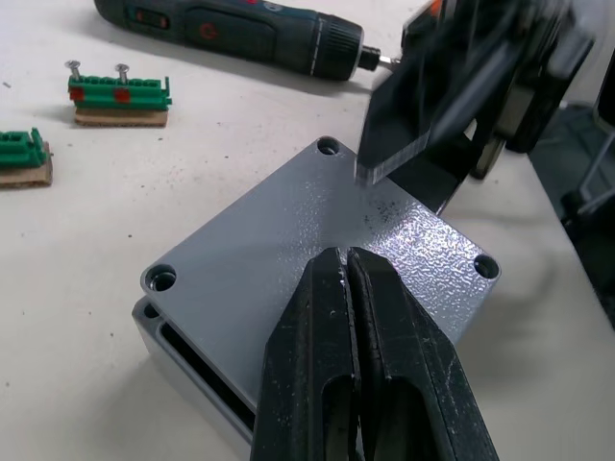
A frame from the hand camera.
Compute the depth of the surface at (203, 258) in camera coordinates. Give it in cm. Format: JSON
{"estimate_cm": 10.1}

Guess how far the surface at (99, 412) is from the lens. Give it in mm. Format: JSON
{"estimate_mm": 118}

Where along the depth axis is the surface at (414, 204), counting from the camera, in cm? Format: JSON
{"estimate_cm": 11.9}

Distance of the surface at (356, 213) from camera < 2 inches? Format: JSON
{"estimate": false}

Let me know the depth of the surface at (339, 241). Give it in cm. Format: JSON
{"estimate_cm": 10.9}

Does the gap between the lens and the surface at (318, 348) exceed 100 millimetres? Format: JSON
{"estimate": false}

